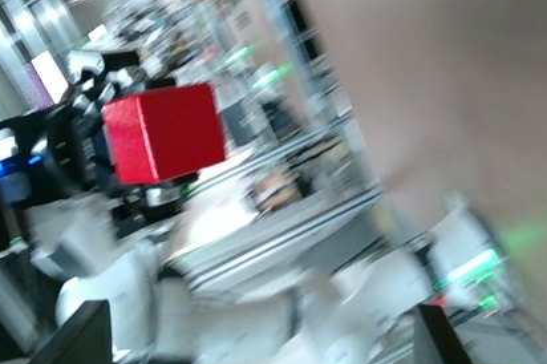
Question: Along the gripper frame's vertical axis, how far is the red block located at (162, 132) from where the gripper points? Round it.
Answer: 4 cm up

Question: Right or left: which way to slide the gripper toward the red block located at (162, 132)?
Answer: left

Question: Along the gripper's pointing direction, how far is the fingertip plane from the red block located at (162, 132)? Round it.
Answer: ~12 cm

